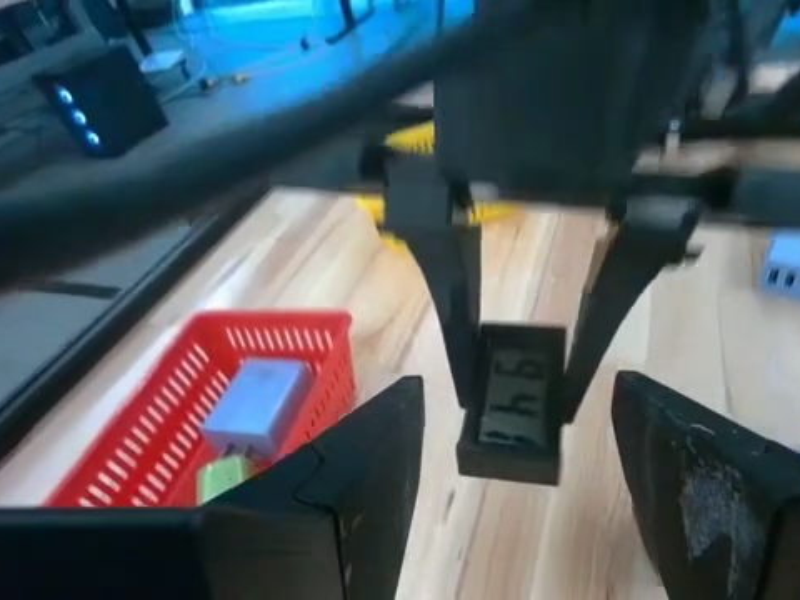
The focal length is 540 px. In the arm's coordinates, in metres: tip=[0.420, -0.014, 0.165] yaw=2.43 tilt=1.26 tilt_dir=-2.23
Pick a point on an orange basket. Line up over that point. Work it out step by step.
Orange basket: pixel (135, 469)
Spot straight below the gripper: below the picture
Offset right in the picture ≈ -0.220 m
Offset up in the picture ≈ 0.100 m
Picture right, in the arm's axes = (cos(yaw), sin(yaw)) = (cos(2.43), sin(2.43)) = (-0.757, 0.653)
Picture up, in the arm's axes = (-sin(yaw), cos(yaw)) = (-0.653, -0.757)
Move = offset right × picture right + offset up × picture up = -0.220 × (-0.757, 0.653) + 0.100 × (-0.653, -0.757) = (0.101, -0.219) m
Target = tip + move = (0.420, -0.014) + (0.101, -0.219) = (0.521, -0.233) m
Length of the move = √(0.101² + (-0.219)²) = 0.241 m
Lined up before moving (within 0.02 m)? 0.241 ≥ 0.02, so no
